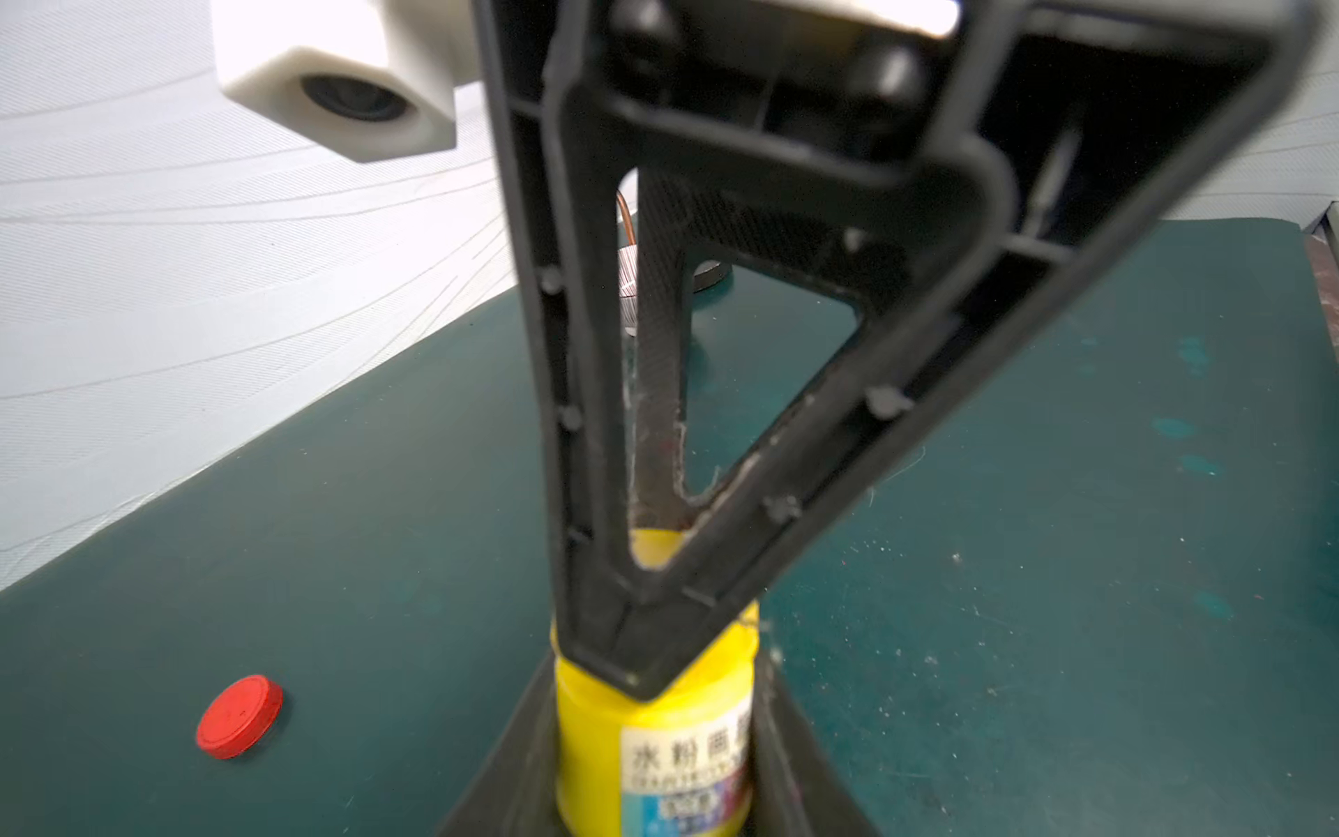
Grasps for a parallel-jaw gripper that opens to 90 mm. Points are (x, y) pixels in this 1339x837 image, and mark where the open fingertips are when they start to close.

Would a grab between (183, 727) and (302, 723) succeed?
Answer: Yes

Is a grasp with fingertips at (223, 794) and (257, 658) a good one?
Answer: Yes

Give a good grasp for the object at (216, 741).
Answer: [[190, 783], [292, 663]]

